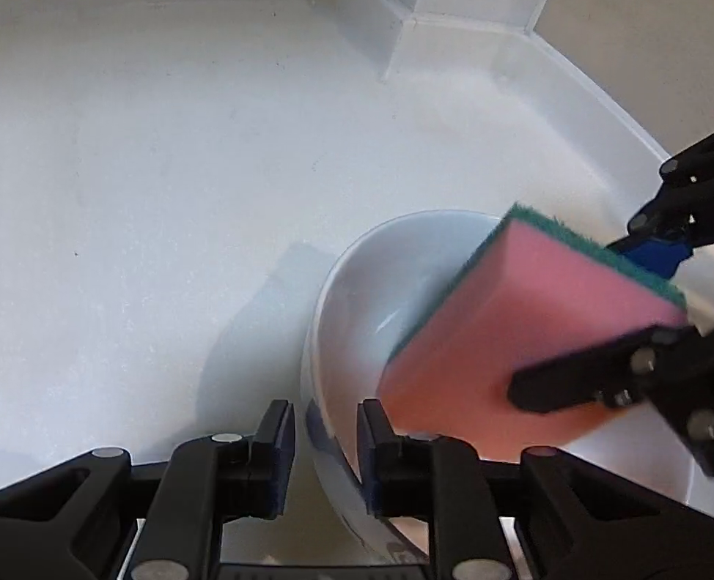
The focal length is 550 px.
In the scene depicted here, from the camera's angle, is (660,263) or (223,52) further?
(223,52)

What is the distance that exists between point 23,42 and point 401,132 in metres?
0.310

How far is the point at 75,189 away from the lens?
274 millimetres

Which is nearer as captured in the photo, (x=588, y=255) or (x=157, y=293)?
(x=588, y=255)

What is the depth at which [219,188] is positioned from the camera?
0.305 metres

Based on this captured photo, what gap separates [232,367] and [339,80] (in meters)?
0.273

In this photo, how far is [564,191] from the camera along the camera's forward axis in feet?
1.350

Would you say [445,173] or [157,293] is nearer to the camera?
[157,293]

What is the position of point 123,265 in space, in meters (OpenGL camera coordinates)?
(-0.114, 0.012, -0.253)

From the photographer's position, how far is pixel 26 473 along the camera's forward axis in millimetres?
178

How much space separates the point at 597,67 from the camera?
0.430 metres

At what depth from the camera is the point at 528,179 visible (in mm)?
404

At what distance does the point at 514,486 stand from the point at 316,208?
9.66 inches

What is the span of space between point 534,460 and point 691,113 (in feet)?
1.299

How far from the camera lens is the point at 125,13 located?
407mm

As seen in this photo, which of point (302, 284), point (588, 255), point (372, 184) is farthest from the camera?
point (372, 184)

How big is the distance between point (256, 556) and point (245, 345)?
3.79 inches

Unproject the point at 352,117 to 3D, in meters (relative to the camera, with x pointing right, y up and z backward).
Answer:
(-0.003, 0.125, -0.388)

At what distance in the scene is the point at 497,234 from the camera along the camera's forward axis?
16.2 centimetres

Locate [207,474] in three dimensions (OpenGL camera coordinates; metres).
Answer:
(-0.024, -0.030, -0.085)

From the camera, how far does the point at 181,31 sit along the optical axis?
407 millimetres

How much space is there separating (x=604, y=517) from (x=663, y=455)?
0.121m

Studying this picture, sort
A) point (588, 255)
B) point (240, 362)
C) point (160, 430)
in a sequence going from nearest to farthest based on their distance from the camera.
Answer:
point (588, 255), point (160, 430), point (240, 362)
